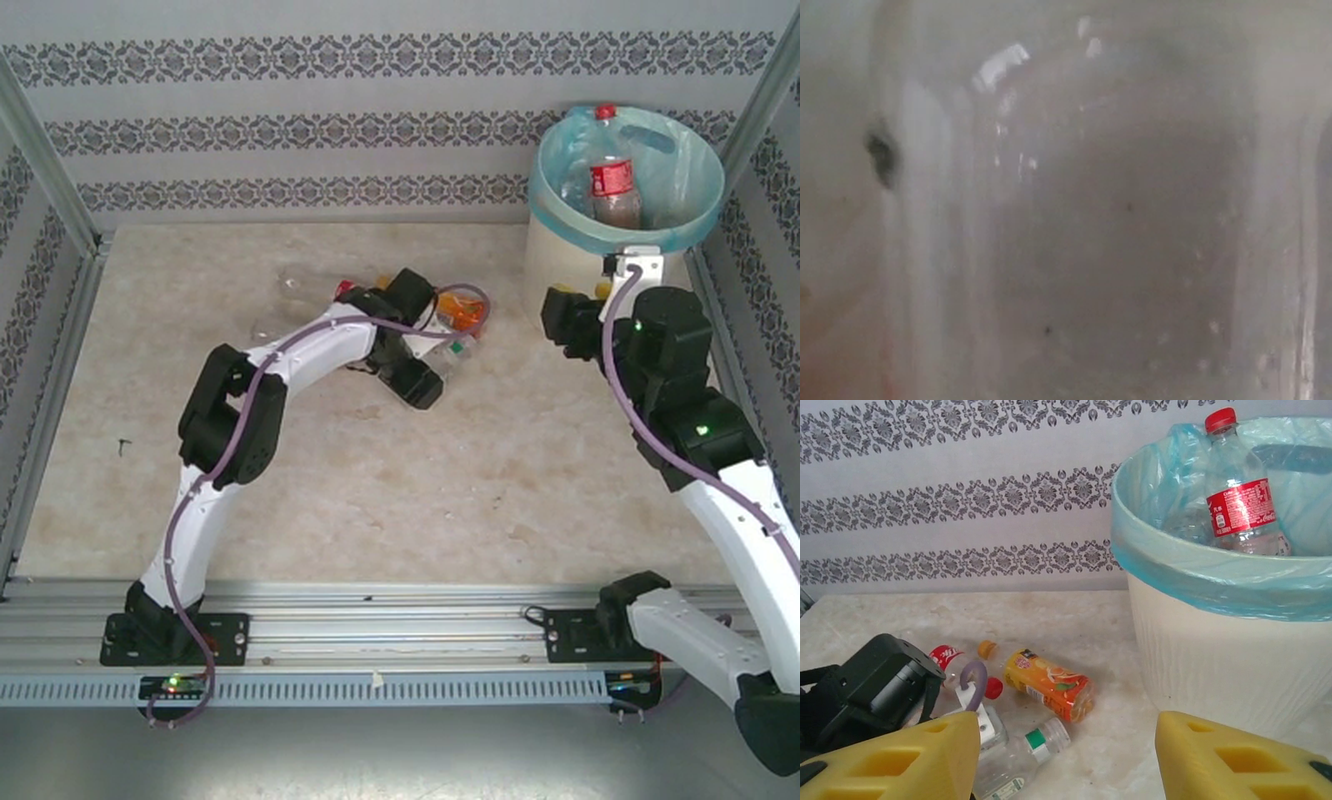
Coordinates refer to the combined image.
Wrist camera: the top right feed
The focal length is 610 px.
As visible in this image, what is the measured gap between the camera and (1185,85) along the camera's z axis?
0.104 meters

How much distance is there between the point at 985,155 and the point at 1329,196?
61mm

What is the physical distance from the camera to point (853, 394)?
0.107 metres

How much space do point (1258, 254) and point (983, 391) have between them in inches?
2.17

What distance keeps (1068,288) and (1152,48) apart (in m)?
0.044

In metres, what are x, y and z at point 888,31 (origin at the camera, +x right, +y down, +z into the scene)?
(-0.029, -0.027, 0.103)

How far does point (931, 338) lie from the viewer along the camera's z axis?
10.7 cm

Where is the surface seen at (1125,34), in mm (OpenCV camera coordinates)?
(10, -28, 104)

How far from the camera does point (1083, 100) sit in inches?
4.11

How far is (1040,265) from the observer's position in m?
0.106

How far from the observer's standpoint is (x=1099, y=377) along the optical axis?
10.7cm

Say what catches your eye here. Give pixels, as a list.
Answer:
- clear plastic bottle (1169, 265)

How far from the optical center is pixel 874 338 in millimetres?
107

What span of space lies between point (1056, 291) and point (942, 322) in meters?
0.021

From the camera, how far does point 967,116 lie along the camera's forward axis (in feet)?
0.342
